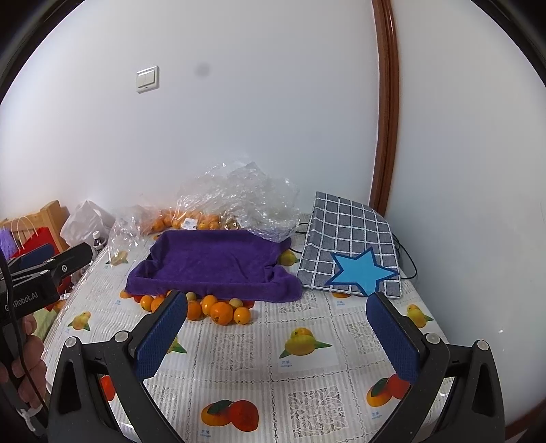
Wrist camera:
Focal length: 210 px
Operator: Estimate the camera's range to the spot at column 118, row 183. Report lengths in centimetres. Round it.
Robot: 64 centimeters
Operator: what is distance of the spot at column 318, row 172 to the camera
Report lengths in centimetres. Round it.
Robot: 69 centimeters
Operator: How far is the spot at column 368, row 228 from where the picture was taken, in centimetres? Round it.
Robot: 55 centimeters
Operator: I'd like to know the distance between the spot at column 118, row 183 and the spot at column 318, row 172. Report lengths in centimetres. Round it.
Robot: 77 centimeters
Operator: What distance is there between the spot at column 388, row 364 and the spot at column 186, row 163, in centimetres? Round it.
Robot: 77 centimeters
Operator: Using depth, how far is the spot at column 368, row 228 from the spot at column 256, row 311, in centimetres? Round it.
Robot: 38 centimeters
